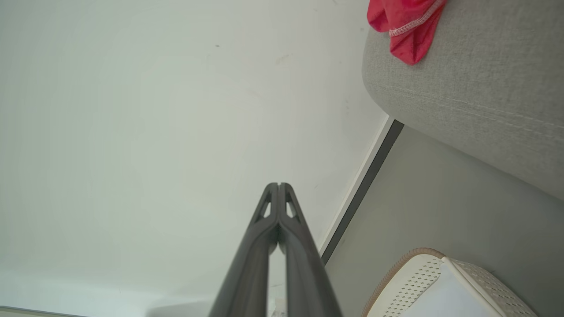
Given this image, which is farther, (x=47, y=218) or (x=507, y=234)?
(x=47, y=218)

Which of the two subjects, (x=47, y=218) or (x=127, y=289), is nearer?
(x=47, y=218)

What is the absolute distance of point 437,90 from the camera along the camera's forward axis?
0.693 ft

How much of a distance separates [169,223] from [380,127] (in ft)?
2.580

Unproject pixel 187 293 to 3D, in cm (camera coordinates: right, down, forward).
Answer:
(-42.1, 52.8, 93.9)

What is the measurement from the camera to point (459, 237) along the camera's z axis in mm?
463

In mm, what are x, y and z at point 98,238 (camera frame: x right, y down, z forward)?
(-667, 236, 758)

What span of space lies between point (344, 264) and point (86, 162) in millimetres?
957

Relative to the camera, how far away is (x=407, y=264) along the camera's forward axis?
0.402 m

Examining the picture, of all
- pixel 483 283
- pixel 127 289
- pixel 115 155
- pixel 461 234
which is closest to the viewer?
pixel 483 283

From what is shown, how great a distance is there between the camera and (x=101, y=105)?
1.839ft

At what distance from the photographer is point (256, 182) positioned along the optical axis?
0.721 metres

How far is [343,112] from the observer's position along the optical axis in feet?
2.110

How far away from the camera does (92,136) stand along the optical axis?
59.4 centimetres

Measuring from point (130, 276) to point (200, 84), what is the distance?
2.715 feet

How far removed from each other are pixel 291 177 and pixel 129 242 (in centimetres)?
65.0

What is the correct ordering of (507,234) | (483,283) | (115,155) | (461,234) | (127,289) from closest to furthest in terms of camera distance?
(483,283) → (507,234) → (461,234) → (115,155) → (127,289)

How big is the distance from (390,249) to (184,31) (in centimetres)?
82.4

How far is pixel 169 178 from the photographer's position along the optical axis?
0.682m

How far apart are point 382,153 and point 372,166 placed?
5.4 centimetres

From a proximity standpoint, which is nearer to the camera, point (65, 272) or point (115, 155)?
point (115, 155)

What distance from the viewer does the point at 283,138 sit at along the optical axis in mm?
661

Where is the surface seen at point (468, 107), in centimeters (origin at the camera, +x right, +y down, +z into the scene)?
(16.5, -6.0, 18.3)
